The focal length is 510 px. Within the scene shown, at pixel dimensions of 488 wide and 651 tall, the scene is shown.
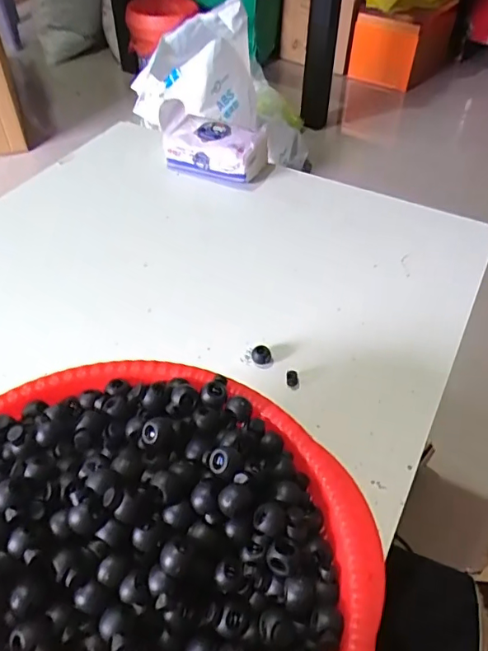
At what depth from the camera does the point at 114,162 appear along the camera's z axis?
62.8cm

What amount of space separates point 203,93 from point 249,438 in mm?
1191

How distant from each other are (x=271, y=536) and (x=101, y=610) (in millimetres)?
82

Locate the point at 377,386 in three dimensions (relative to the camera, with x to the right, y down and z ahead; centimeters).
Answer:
(10.7, 4.9, 40.6)

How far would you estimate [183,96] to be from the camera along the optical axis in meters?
1.322

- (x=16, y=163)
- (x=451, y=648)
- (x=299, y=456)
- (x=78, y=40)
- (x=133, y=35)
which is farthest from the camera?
(x=78, y=40)

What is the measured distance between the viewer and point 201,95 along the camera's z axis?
4.203ft

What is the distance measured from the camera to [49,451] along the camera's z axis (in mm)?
266

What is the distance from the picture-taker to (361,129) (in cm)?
218.9

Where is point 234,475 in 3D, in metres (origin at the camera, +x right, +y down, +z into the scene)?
(-0.005, 0.074, 0.250)

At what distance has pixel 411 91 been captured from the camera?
203.1 cm

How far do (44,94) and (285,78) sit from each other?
1133 millimetres

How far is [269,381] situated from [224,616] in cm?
19.9

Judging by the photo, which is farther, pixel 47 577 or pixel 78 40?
pixel 78 40

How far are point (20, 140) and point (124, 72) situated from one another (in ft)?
2.599

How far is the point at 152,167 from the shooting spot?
0.620m

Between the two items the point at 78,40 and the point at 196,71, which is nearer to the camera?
the point at 196,71

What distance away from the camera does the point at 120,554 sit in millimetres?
234

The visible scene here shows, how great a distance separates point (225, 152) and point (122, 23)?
1770 millimetres

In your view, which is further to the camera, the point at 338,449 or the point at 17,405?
the point at 338,449

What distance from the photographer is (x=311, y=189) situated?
60.7 centimetres

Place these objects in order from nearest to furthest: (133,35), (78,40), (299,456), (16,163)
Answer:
(299,456) < (16,163) < (133,35) < (78,40)

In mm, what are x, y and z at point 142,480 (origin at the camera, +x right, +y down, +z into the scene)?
(-49, 75, 247)
